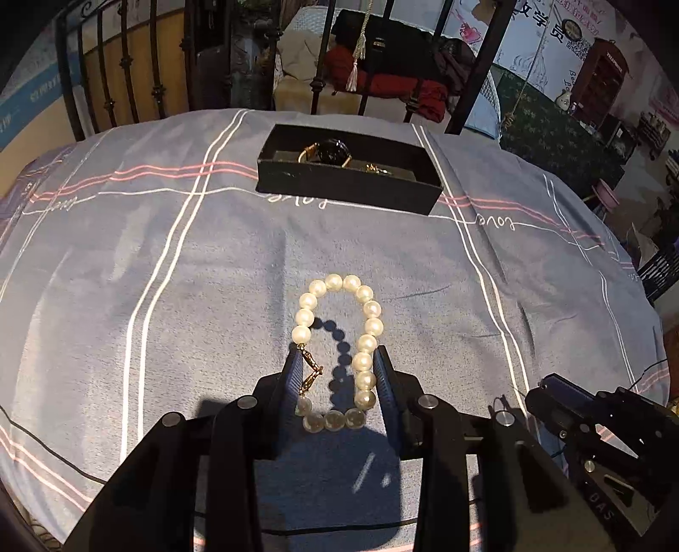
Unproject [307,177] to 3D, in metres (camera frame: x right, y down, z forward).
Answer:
(-0.031, -0.109, 0.247)

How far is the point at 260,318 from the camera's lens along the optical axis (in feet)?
0.596

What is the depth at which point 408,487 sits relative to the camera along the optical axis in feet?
0.417

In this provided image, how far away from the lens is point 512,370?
187mm

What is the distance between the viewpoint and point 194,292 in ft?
0.593

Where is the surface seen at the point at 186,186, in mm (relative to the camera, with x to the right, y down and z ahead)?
(-170, -111, 241)

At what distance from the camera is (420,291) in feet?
0.726

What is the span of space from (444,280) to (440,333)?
0.058 meters

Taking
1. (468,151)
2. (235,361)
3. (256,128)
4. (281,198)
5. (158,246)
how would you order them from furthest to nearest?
(468,151) → (256,128) → (281,198) → (158,246) → (235,361)

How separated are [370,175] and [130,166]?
0.320 metres

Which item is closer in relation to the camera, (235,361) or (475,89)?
(235,361)

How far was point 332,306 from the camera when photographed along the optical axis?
198mm

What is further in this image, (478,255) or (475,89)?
(475,89)

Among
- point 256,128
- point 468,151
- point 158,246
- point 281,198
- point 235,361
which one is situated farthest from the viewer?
point 468,151

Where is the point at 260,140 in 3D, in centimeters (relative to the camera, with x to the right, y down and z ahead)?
(-10.6, -19.6, 30.3)

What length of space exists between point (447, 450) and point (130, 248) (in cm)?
27.4

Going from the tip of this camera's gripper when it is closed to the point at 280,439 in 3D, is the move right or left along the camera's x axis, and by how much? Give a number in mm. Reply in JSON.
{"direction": "left", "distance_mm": 18}

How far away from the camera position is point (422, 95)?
872 mm

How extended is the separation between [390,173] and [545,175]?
41.4 cm

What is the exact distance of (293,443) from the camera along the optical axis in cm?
13.7

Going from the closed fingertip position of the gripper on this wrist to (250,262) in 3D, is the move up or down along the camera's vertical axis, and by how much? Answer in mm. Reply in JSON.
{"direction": "up", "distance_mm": 54}

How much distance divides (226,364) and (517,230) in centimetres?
37.0

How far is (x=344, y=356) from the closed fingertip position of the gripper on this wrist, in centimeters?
4.9

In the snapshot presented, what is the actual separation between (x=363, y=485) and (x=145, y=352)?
171 millimetres

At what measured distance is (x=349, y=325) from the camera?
19.2 centimetres

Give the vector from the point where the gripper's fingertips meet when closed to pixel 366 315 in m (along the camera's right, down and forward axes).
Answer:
(0.015, -0.019, 0.011)

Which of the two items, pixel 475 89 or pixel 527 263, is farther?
pixel 475 89
